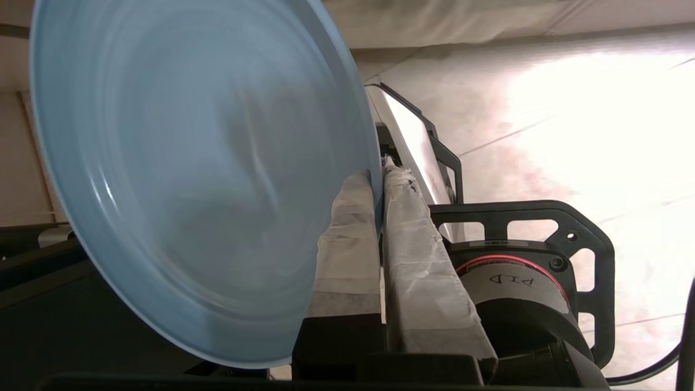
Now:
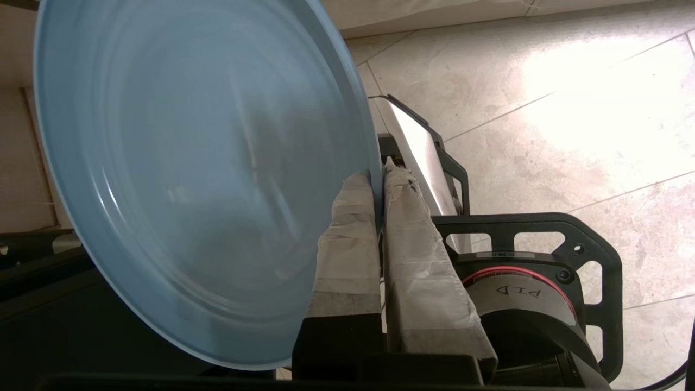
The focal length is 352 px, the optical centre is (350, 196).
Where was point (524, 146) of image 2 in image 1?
[536, 164]
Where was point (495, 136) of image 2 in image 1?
[508, 152]
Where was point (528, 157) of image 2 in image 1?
[540, 174]
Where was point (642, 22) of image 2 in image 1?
[659, 43]
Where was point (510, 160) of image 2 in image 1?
[522, 177]
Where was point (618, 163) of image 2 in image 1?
[630, 182]
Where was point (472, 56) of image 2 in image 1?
[486, 73]
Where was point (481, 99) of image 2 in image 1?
[494, 115]
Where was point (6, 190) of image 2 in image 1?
[6, 197]
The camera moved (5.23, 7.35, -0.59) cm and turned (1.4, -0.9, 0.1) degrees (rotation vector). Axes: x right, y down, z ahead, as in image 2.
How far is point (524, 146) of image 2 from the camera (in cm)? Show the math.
Match in image 1: (536, 164)
Lens distortion: small
Corrected for the turn = (536, 164) rotated by (-1.4, 0.9, -0.1) degrees = (543, 172)
Parallax in y = 172 - 146 = 26 px
Pixels from centre = 172 - 196 = -24 px
Depth = (focal length * move down - pixels from centre * move ahead) / parallax = (352 * 7.35 - (-24) * (-0.59)) / 26 = (2587.2 - 14.16) / 26 = 2573.04 / 26 = 99.0 cm
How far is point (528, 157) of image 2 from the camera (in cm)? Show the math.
Match in image 1: (540, 174)
Lens distortion: small
Corrected for the turn = (540, 174) rotated by (-1.4, 0.9, -0.1) degrees = (547, 182)
Parallax in y = 182 - 157 = 25 px
Pixels from centre = 182 - 196 = -14 px
Depth = (focal length * move down - pixels from centre * move ahead) / parallax = (352 * 7.35 - (-14) * (-0.59)) / 25 = (2587.2 - 8.26) / 25 = 2578.94 / 25 = 103.2 cm
